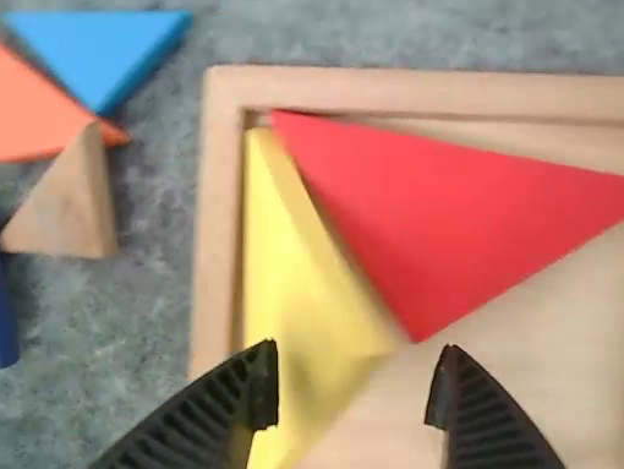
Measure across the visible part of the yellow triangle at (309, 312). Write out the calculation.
Actual span: about 3.8 cm
Edge pixels: (242, 312), (386, 312)
Span in pixels = 386 - 242 = 144 px
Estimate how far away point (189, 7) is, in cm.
14.6
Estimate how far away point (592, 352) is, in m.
0.14
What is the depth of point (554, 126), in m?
0.13
